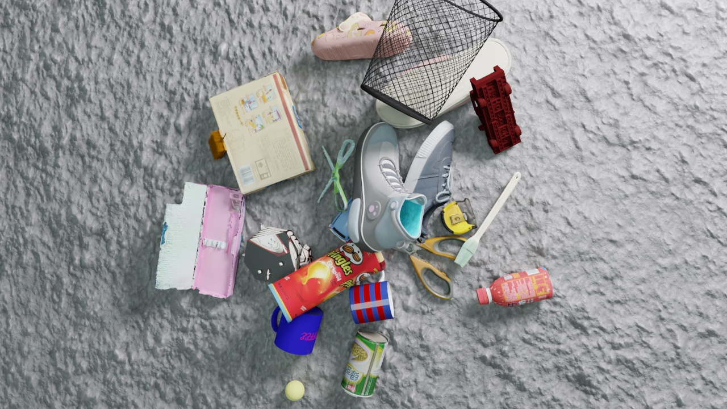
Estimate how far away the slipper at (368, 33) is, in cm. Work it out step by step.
Edge pixels: (311, 43), (412, 36)
True span across the view ≈ 19.5 cm
Span in pixels = sqrt((412 - 311)^2 + (43 - 36)^2) = 101 px
Focal length ≈ 520 px
Depth = focal length * true span / span in pixels = 520 * 19.5 / 101 = 100.4 cm
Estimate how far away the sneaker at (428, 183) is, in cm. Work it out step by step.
Edge pixels: (431, 131), (426, 235)
True span across the view ≈ 20.2 cm
Span in pixels = sqrt((431 - 426)^2 + (235 - 131)^2) = 104 px
Depth = focal length * true span / span in pixels = 520 * 20.2 / 104 = 101.0 cm
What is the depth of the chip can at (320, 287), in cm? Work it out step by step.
Edge pixels: (279, 307), (380, 252)
True span across the view ≈ 22.1 cm
Span in pixels = sqrt((380 - 279)^2 + (307 - 252)^2) = 115 px
Depth = focal length * true span / span in pixels = 520 * 22.1 / 115 = 99.9 cm
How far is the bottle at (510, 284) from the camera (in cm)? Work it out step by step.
Edge pixels: (477, 297), (551, 282)
True span across the view ≈ 14.6 cm
Span in pixels = sqrt((551 - 477)^2 + (297 - 282)^2) = 76 px
Depth = focal length * true span / span in pixels = 520 * 14.6 / 76 = 99.9 cm
